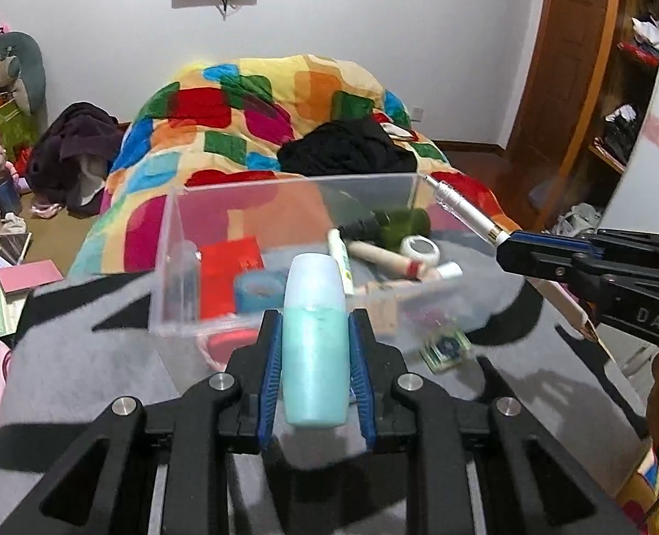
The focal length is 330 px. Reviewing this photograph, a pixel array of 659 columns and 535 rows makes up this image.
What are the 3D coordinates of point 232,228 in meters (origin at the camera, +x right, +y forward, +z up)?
(-0.090, 0.294, 0.036)

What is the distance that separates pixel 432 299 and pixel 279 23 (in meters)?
1.66

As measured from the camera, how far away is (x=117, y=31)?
3.300ft

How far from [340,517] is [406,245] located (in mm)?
238

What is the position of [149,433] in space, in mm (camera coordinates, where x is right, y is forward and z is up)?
(-42, 63, -41)

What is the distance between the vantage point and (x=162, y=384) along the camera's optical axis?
19.1 centimetres

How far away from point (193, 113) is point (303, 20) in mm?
1100

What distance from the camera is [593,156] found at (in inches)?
42.63

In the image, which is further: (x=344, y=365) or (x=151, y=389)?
(x=151, y=389)

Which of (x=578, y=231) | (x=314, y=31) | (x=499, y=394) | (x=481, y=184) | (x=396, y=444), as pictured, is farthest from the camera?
(x=314, y=31)

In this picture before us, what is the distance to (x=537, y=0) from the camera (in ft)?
4.35

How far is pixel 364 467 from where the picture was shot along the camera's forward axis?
16.9 cm

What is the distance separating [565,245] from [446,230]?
17.6 centimetres

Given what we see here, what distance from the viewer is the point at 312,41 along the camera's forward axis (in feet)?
4.58

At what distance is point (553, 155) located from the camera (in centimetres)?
172.3

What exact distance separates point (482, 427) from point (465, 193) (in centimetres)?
70.5

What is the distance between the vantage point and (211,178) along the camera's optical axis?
1.707 feet

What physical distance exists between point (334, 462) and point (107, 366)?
0.543 feet

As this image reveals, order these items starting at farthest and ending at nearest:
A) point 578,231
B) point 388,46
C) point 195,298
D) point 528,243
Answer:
point 388,46
point 578,231
point 195,298
point 528,243

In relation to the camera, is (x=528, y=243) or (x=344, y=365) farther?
(x=528, y=243)

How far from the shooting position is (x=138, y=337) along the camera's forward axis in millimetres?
210

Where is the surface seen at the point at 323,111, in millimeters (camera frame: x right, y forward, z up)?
(-13, 821, 423)
